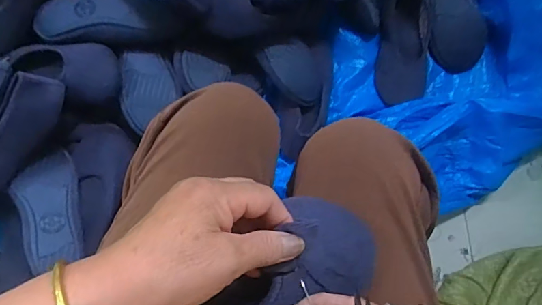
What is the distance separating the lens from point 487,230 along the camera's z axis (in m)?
0.82

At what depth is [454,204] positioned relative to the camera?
0.80 meters

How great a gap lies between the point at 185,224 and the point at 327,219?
124 millimetres

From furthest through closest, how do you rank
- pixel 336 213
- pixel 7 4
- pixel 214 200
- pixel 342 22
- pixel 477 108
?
pixel 342 22, pixel 477 108, pixel 7 4, pixel 336 213, pixel 214 200

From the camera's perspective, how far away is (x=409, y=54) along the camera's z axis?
815 mm

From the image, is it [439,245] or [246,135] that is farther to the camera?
[439,245]

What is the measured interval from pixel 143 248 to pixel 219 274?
43 mm

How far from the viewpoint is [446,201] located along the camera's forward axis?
78.0cm

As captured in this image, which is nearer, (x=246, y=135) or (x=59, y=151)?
(x=246, y=135)

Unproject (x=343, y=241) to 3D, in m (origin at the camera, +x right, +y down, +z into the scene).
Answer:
(0.054, 0.067, 0.304)

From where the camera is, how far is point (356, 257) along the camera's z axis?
0.30 metres

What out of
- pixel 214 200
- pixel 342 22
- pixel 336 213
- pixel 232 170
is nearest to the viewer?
pixel 214 200

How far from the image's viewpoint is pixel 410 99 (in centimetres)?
82.4

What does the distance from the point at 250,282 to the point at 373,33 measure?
0.67 metres

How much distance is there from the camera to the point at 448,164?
80.6 centimetres

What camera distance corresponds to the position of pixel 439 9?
830 mm

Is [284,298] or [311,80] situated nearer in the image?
[284,298]

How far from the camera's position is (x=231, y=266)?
22.7cm

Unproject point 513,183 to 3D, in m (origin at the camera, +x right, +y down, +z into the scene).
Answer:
(0.476, 0.063, 0.819)

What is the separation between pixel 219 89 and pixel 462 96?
0.65 meters

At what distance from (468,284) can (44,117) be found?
80.9 centimetres

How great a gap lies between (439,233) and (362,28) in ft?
1.43

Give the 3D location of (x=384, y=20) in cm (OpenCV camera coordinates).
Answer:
(22.1, -25.6, 83.1)
